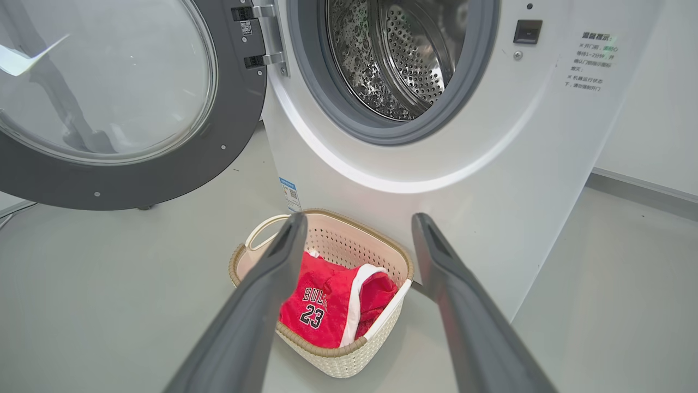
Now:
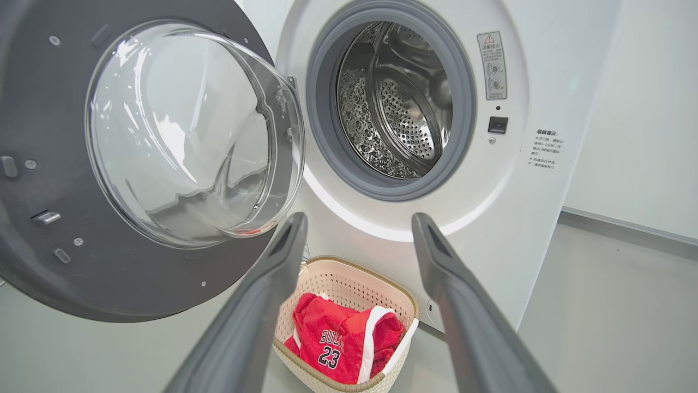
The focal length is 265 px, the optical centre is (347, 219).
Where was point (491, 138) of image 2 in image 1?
[516, 52]
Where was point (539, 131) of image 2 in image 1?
[585, 34]
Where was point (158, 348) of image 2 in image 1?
[140, 301]
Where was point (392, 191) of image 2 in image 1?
[389, 133]
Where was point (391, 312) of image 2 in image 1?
[382, 271]
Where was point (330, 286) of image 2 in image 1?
[320, 242]
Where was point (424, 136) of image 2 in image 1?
[434, 78]
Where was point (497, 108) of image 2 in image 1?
[528, 6]
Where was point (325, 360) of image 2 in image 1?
[307, 319]
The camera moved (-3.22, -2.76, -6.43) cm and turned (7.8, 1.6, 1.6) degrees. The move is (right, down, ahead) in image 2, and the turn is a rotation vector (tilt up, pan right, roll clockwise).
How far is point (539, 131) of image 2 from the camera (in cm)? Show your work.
Match in image 1: (585, 34)
Lens distortion: too large to triangulate
Depth by eye: about 29.5 cm
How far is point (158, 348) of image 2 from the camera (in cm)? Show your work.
Match in image 1: (140, 301)
Lens distortion: small
Without the rotation = (140, 301) rotated by (-7.8, -1.6, -1.6) degrees = (119, 352)
Shift in x = 119 - 158 = -39 px
Pixels from centre = 119 - 347 = -228 px
Depth = (focal length * move right - pixels from centre * move ahead) / shift = (265 * (-3.22) - (-228) * (-6.43)) / (-39) = (-853.3 - 1466.04) / (-39) = -2319.34 / (-39) = 59.5 cm
